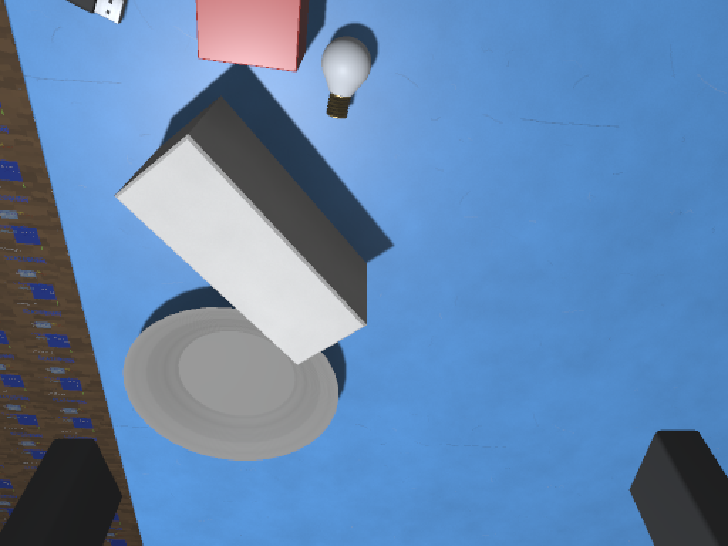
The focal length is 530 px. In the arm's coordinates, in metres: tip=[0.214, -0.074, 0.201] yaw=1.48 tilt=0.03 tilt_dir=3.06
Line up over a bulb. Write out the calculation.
Bulb: at (344, 73)
Going straight down, the gripper lands at: (368, 116)
Offset right in the image: about -0.011 m
Offset up in the image: about 0.030 m
Image right, in the arm's axes = (cos(yaw), sin(yaw)) = (cos(1.48), sin(1.48)) = (0.091, 0.996)
Image up, in the arm's axes = (-sin(yaw), cos(yaw)) = (-0.996, 0.091)
Move = offset right * image right + offset up * image up = -0.011 * (0.091, 0.996) + 0.030 * (-0.996, 0.091) = (-0.031, -0.008) m
Target = tip + move = (0.214, -0.074) + (-0.031, -0.008) = (0.183, -0.082) m
Distance to move = sqrt((-0.031)^2 + (-0.008)^2) = 0.032 m
Lined up before the move (within 0.02 m)? 0.032 >= 0.02, so no
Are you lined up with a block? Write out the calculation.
Block: at (250, 232)
Going straight down, the gripper lands at: (368, 116)
Offset right in the image: about -0.059 m
Offset up in the image: about -0.035 m
Image right, in the arm's axes = (cos(yaw), sin(yaw)) = (cos(1.48), sin(1.48)) = (0.091, 0.996)
Image up, in the arm's axes = (-sin(yaw), cos(yaw)) = (-0.996, 0.091)
Move = offset right * image right + offset up * image up = -0.059 * (0.091, 0.996) + (-0.035) * (-0.996, 0.091) = (0.029, -0.062) m
Target = tip + move = (0.214, -0.074) + (0.029, -0.062) = (0.243, -0.136) m
Distance to move = sqrt(0.029^2 + (-0.062)^2) = 0.068 m
Lined up (within 0.02 m)? 0.068 >= 0.02, so no
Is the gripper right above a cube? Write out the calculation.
Cube: at (253, 31)
Going straight down, the gripper lands at: (368, 116)
Offset right in the image: about -0.050 m
Offset up in the image: about 0.053 m
Image right, in the arm's axes = (cos(yaw), sin(yaw)) = (cos(1.48), sin(1.48)) = (0.091, 0.996)
Image up, in the arm's axes = (-sin(yaw), cos(yaw)) = (-0.996, 0.091)
Move = offset right * image right + offset up * image up = -0.050 * (0.091, 0.996) + 0.053 * (-0.996, 0.091) = (-0.057, -0.045) m
Target = tip + move = (0.214, -0.074) + (-0.057, -0.045) = (0.157, -0.119) m
Distance to move = sqrt((-0.057)^2 + (-0.045)^2) = 0.073 m
Lined up (within 0.02 m)? 0.073 >= 0.02, so no
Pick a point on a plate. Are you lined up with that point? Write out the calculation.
Plate: at (226, 387)
Going straight down, the gripper lands at: (368, 116)
Offset right in the image: about -0.114 m
Offset up in the image: about -0.205 m
Image right, in the arm's axes = (cos(yaw), sin(yaw)) = (cos(1.48), sin(1.48)) = (0.091, 0.996)
Image up, in the arm's axes = (-sin(yaw), cos(yaw)) = (-0.996, 0.091)
Move = offset right * image right + offset up * image up = -0.114 * (0.091, 0.996) + (-0.205) * (-0.996, 0.091) = (0.194, -0.132) m
Target = tip + move = (0.214, -0.074) + (0.194, -0.132) = (0.408, -0.206) m
Distance to move = sqrt(0.194^2 + (-0.132)^2) = 0.235 m
Lined up (within 0.02 m)? 0.235 >= 0.02, so no
